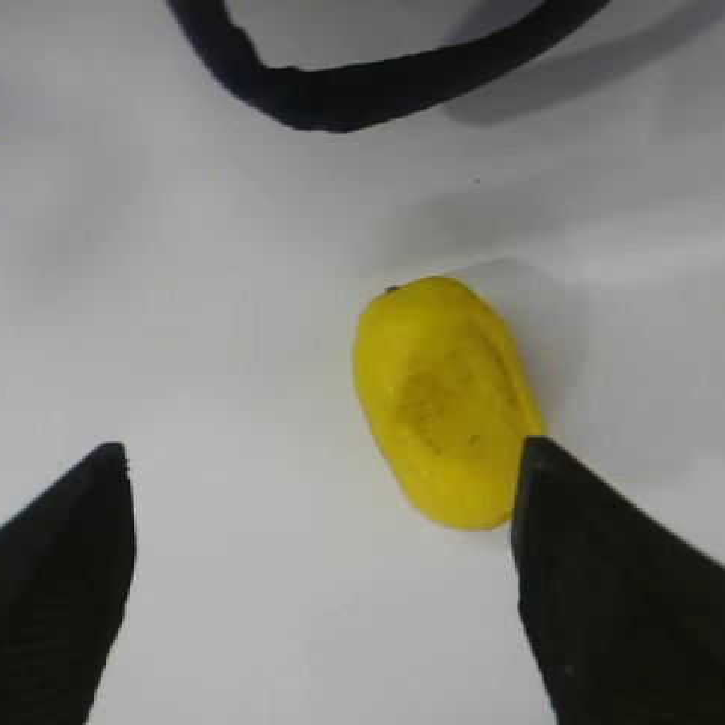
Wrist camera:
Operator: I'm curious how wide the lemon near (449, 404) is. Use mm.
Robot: Close to 42 millimeters.
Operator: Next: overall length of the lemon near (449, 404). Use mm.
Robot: Maybe 66 millimeters.
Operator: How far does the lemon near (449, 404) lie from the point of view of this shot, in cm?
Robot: Maybe 18.4 centimeters.
